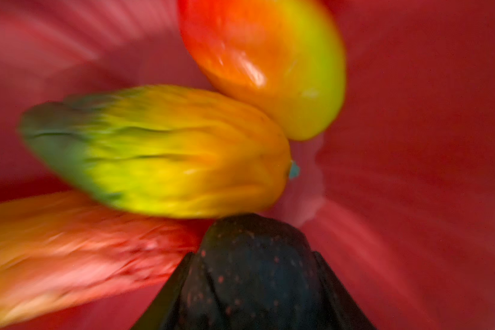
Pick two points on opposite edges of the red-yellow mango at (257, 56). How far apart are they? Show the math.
Real size ≈ 5.8 cm
Edge pixels: (192, 56), (344, 56)
Size in pixels = 344 − 192 = 152 px
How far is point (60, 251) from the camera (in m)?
0.078
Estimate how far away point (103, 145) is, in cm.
7.0
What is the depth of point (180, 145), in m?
0.070
